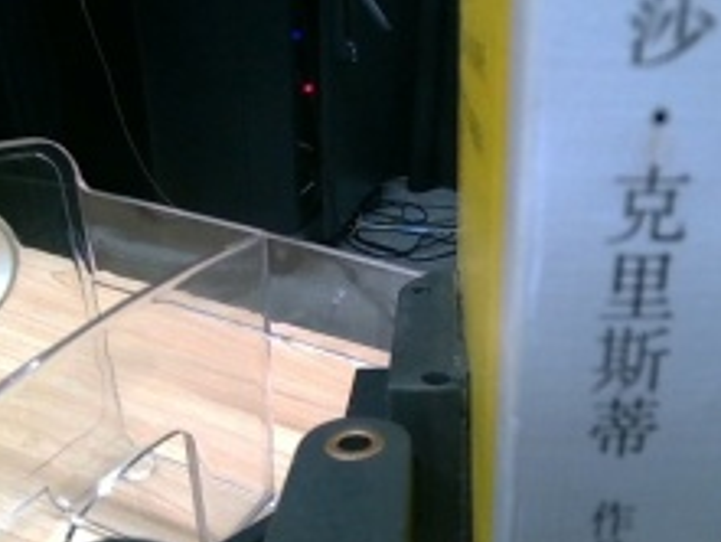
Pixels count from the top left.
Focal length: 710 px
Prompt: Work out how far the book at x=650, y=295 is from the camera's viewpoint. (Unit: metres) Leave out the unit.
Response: 0.044

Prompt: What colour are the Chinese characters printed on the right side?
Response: The characters are dark grey or black.

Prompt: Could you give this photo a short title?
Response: A clear divided organizer on a wood-grain surface beside printed Chinese characters.

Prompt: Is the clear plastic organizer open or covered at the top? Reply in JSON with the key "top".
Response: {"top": "open"}

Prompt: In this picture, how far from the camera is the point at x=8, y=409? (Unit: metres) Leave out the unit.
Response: 0.173

